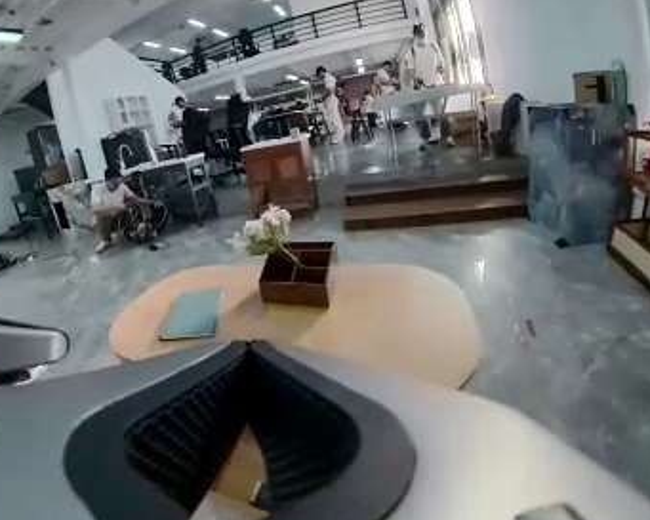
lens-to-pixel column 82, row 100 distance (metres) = 2.70
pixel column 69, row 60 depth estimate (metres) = 2.26
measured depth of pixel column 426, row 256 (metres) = 1.81
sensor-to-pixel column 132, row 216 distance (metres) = 2.62
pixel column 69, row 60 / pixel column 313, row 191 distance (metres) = 3.89
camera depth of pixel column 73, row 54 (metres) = 2.15
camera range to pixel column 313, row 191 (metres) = 2.64
